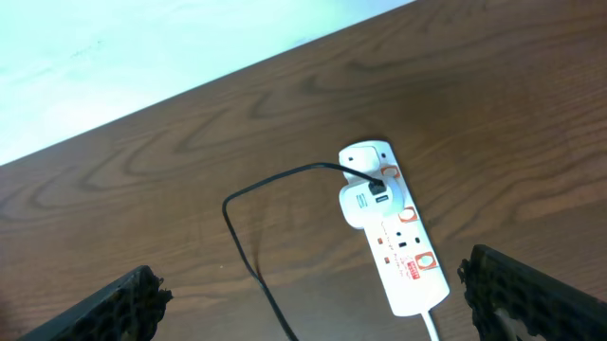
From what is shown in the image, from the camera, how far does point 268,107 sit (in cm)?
47.9

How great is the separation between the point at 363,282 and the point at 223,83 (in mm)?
378

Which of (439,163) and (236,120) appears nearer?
(439,163)

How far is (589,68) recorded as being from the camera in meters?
0.376

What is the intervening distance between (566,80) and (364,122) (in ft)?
0.823

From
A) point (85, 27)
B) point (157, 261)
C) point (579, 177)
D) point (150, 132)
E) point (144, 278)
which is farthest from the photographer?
point (150, 132)

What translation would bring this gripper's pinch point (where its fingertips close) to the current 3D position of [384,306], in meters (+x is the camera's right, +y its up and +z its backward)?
(0.097, -0.124, -0.259)

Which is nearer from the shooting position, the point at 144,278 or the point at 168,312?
the point at 144,278

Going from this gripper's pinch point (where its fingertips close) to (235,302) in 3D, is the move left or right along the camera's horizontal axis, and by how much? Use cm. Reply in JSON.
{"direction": "left", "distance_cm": 8.4}

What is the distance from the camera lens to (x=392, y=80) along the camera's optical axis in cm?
44.0

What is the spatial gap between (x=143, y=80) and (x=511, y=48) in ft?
1.772

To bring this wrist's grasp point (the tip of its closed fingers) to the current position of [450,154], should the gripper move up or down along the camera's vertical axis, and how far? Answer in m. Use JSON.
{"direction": "up", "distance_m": 0.053}

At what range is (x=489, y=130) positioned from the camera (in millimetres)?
385

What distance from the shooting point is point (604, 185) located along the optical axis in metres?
0.335

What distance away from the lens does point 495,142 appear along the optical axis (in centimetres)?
37.9

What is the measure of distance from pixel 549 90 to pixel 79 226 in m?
0.713

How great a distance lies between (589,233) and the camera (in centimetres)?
32.5

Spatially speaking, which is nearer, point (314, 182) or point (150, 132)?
point (314, 182)

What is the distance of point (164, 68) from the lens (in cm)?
47.6

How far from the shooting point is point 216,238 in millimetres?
433

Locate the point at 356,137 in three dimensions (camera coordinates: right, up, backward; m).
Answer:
(0.077, 0.043, -0.427)

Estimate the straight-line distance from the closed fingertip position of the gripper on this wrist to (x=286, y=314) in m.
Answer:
0.319

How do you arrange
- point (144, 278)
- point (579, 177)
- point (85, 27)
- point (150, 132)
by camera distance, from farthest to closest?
point (150, 132)
point (85, 27)
point (579, 177)
point (144, 278)

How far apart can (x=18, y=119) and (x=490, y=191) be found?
709 mm

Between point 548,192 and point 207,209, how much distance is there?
0.433 metres

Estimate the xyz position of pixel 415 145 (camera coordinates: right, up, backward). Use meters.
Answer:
(0.151, 0.031, -0.403)

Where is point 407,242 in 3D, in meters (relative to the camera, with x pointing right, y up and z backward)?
(0.120, -0.083, -0.346)
